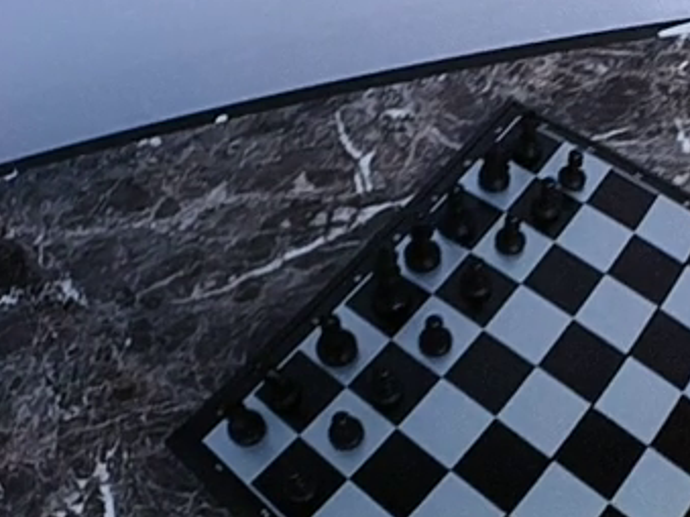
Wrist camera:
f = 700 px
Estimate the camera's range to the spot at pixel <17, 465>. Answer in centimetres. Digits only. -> 33.4
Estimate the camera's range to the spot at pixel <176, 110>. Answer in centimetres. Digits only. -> 48.5
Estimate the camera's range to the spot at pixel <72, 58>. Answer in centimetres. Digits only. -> 43.6
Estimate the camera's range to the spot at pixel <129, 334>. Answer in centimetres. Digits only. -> 37.5
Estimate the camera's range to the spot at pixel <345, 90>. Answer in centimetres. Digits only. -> 46.0
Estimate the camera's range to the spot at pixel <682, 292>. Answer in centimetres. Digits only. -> 32.5
